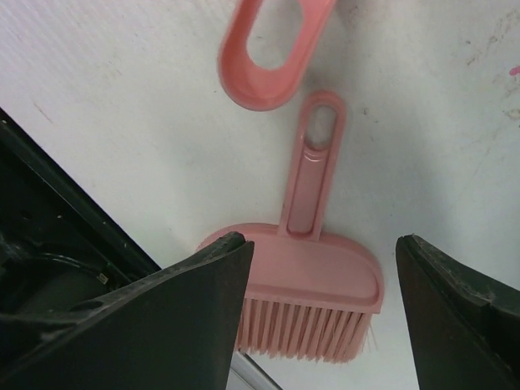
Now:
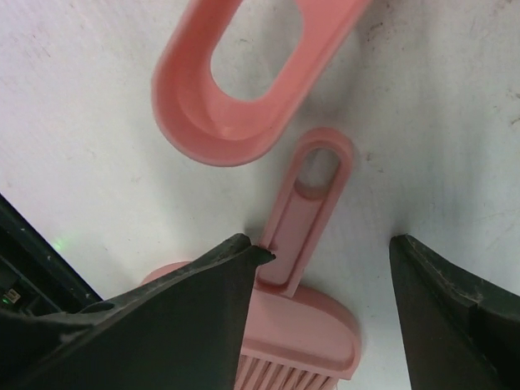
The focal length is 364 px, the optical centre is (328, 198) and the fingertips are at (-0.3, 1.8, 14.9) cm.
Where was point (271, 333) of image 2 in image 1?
[305, 280]
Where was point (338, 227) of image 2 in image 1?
[349, 175]
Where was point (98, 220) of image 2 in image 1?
[162, 203]
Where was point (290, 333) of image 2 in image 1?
[323, 278]
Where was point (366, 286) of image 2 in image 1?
[380, 225]
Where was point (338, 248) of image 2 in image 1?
[352, 194]
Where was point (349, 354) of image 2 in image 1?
[375, 289]
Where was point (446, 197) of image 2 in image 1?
[431, 134]
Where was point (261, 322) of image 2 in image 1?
[294, 272]
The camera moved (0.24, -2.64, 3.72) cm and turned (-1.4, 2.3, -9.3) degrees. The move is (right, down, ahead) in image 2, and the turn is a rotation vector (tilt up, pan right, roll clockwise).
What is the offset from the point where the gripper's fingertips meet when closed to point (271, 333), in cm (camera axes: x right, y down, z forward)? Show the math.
Same point in image 1: (305, 280)
Lens distortion: small
Without the rotation = (305, 280) rotated by (1.4, -2.3, 9.3) degrees = (278, 265)
Shift in y = 265 - 333 = -68 px
Pixels from centre = 265 - 198 = 67 px
Depth = (focal length * move down - pixels from centre * move ahead) / shift = (364 * (-2.64) - 67 * 3.72) / (-68) = (-960.96 - 249.24) / (-68) = -1210.2 / (-68) = 17.8 cm
Right of the camera = (x - centre x) * depth / focal length = (271 - 328) * 17.8 / 364 = -2.8 cm
Down from the camera = (y - centre y) * depth / focal length = (333 - 198) * 17.8 / 364 = 6.6 cm
From the fingertips = (right, down, depth) - fingertips = (-2.8, 6.6, 17.8) - (-0.3, 1.8, 14.9) = (-2.5, 4.8, 2.9) cm
Is that point where the fingertips would close? no
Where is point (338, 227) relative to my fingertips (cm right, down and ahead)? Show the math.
Same point in image 1: (349, 175)
Lens distortion: small
Without the rotation = (349, 175) rotated by (1.4, -2.3, 9.3) degrees = (339, 169)
Shift in y = 169 - 227 = -58 px
Pixels from centre = 169 - 198 = -29 px
Depth = (focal length * move down - pixels from centre * move ahead) / shift = (364 * (-2.64) - (-29) * 3.72) / (-58) = (-960.96 - (-107.88)) / (-58) = -853.08 / (-58) = 14.7 cm
Right of the camera = (x - centre x) * depth / focal length = (338 - 328) * 14.7 / 364 = 0.4 cm
Down from the camera = (y - centre y) * depth / focal length = (227 - 198) * 14.7 / 364 = 1.2 cm
From the fingertips = (right, down, depth) - fingertips = (0.4, 1.2, 14.7) - (-0.3, 1.8, 14.9) = (0.7, -0.6, -0.2) cm
Is that point where the fingertips would close? yes
